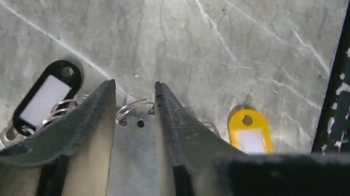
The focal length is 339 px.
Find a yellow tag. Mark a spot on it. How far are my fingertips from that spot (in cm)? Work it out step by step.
Where the fingertips would meet: pixel (134, 88), depth ~ 14.9 cm
Yellow tag: pixel (246, 129), depth ~ 19.2 cm
Forward = object depth - fingertip depth = 19.2 - 14.9 = 4.3 cm
Right of the fingertips ~ 6.2 cm
Down from the fingertips ~ 2.8 cm
Straight-line distance = sqrt(forward**2 + right**2 + down**2) = sqrt(4.3**2 + 6.2**2 + 2.8**2) = 8.0 cm
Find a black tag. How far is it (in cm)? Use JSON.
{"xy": [47, 96], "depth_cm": 19.3}
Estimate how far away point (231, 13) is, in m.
0.19
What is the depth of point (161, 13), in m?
0.19
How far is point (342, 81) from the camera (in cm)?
19.2
